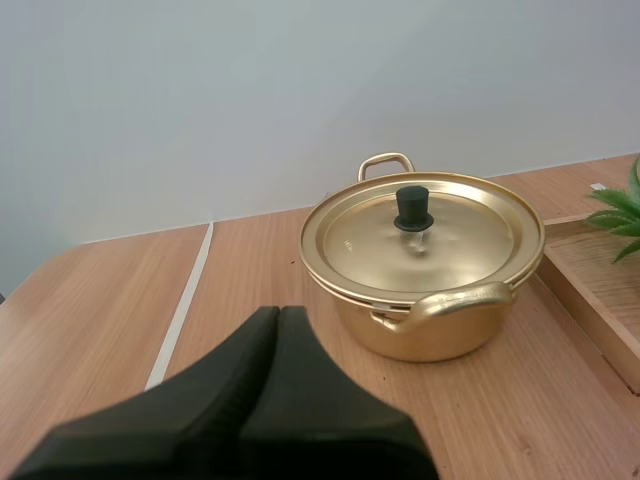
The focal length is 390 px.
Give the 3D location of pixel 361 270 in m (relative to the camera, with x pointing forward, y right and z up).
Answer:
(0.256, 0.022, -0.021)

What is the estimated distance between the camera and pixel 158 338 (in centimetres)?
33.7

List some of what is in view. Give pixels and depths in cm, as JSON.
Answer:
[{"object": "pot", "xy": [430, 320], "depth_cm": 19.4}]

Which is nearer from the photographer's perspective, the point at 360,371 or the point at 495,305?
the point at 495,305

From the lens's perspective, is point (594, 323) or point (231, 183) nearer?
point (594, 323)

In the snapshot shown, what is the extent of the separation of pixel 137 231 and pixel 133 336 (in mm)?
208

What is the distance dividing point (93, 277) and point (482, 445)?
42.6 centimetres

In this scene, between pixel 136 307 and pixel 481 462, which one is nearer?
pixel 481 462

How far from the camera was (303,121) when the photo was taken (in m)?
0.445

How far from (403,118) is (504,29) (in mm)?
134

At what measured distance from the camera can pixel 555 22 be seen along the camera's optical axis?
401 millimetres

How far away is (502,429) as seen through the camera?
22.3cm

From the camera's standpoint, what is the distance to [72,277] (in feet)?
1.475

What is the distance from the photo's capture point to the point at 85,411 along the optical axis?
0.283 metres

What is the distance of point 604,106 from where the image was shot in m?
0.451

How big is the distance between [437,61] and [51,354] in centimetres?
47.4

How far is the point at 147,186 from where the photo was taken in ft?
1.570

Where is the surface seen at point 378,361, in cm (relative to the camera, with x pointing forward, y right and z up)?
(27.9, 3.7, -8.8)
